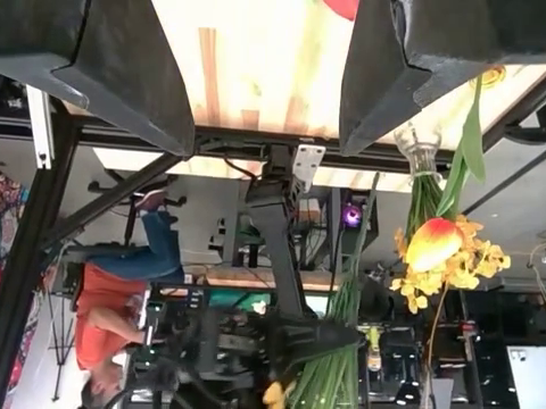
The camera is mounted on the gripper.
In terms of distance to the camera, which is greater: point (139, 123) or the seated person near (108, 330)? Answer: That's the seated person near (108, 330).
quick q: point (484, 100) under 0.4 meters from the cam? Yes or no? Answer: No.
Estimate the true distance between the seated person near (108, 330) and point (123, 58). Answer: My estimate is 2.44 meters.
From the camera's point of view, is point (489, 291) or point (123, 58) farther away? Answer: It's point (489, 291).
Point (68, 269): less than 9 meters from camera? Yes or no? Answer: Yes.
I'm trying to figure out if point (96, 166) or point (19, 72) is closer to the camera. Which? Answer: Point (19, 72) is closest.
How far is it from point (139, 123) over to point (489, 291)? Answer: It comes to 5.83 meters.
